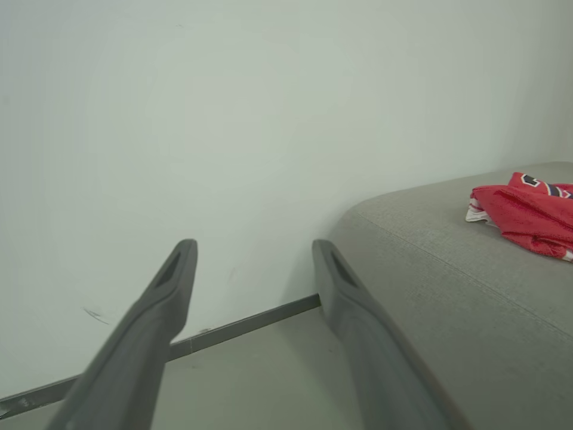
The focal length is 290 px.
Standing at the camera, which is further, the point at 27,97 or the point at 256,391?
the point at 256,391

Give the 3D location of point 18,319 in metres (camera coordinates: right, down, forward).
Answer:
(-0.412, 0.163, 0.408)

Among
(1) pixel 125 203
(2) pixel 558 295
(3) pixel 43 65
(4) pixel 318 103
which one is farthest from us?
(4) pixel 318 103

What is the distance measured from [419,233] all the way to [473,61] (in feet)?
1.461

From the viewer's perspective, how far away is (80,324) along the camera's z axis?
18.35 inches

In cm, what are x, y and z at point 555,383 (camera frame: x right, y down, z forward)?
(28.4, 17.8, 31.8)

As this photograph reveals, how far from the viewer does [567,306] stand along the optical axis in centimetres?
34.2

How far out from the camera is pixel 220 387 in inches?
21.95

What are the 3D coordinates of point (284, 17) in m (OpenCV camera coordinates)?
(-0.002, -0.288, 0.413)

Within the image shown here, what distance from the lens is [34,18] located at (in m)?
0.278

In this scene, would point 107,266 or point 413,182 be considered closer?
point 107,266

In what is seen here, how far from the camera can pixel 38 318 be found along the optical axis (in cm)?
42.4

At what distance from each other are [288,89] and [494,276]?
0.392m

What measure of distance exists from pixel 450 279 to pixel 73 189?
53.1cm

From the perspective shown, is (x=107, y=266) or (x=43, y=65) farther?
(x=107, y=266)

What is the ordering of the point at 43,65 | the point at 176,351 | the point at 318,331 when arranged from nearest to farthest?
1. the point at 43,65
2. the point at 176,351
3. the point at 318,331

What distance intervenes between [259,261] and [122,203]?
296 mm

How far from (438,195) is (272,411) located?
509mm

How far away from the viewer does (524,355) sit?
1.124 ft

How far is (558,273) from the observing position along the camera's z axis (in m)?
0.375

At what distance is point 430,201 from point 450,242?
13.5 cm

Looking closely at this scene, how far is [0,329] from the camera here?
40.0cm

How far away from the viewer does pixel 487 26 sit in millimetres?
617
